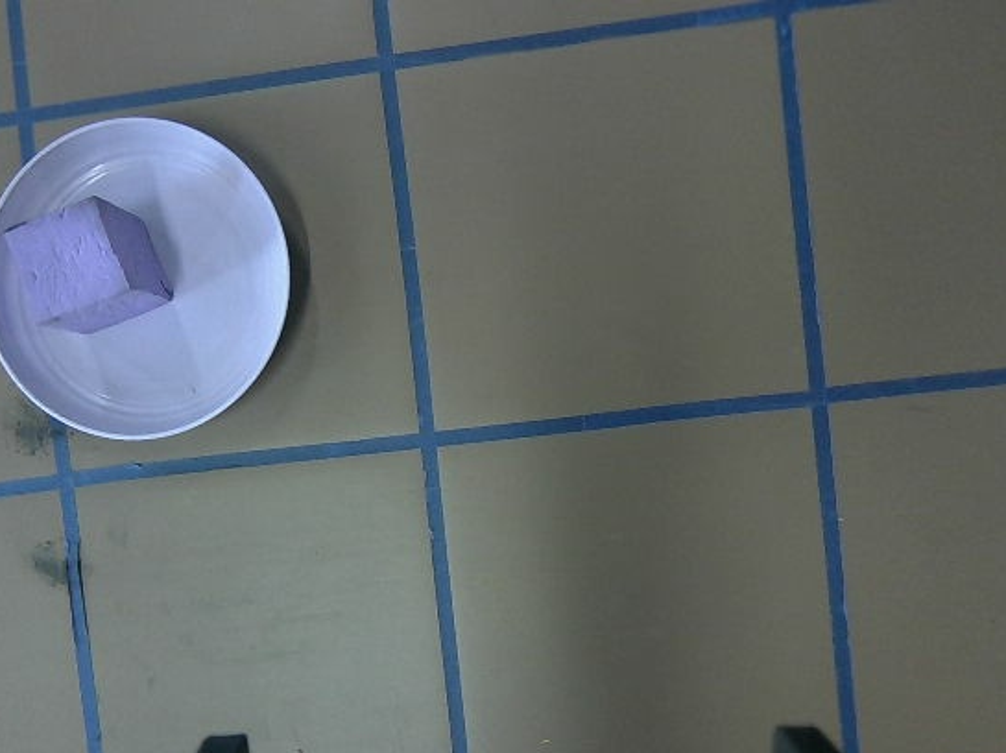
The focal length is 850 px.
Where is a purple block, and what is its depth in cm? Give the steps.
Pixel: (91, 268)
Endpoints: (24, 290), (150, 242)
Span in pixels = sqrt((150 - 24)^2 + (290 - 242)^2) = 135 px
Actual span ≈ 8.1 cm
Distance = focal length * actual span / span in pixels = 850 * 8.1 / 135 = 51.0 cm
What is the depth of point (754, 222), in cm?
52.2
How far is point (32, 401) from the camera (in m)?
0.561
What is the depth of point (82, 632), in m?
0.561
